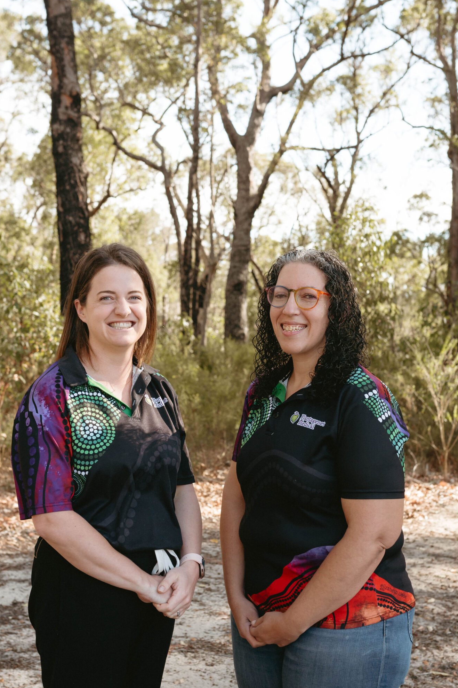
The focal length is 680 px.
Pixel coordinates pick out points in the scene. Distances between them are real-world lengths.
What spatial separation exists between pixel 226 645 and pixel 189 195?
11814 millimetres

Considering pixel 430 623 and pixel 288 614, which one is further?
pixel 430 623

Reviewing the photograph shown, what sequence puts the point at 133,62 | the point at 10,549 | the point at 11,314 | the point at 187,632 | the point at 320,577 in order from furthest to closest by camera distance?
the point at 133,62 > the point at 11,314 > the point at 10,549 > the point at 187,632 > the point at 320,577

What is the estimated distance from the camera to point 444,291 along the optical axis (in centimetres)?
2230

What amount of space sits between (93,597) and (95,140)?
20574 millimetres

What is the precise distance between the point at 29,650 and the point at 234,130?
14.3 meters

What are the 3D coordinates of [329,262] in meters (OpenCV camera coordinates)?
(0.26, -0.21, 1.80)

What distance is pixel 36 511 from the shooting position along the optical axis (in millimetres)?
1603

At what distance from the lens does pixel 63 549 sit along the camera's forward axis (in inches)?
63.9

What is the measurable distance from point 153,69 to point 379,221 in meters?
10.1

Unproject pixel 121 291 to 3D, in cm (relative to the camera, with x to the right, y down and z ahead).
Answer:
(-30, -14, 187)

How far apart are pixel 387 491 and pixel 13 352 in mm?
6805

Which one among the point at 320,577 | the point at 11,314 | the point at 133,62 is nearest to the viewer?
the point at 320,577

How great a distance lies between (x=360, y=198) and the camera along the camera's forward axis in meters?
22.8

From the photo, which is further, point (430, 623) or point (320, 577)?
point (430, 623)

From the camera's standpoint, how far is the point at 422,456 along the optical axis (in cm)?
859

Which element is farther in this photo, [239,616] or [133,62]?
[133,62]

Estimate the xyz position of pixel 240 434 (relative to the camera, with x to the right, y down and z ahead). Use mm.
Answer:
(33, 261, 1945)

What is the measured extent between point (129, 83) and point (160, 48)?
6.87 ft

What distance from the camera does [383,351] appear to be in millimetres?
9767

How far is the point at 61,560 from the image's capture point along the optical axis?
1.71 meters

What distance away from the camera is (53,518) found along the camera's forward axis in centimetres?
160

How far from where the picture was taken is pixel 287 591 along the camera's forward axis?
1621 mm
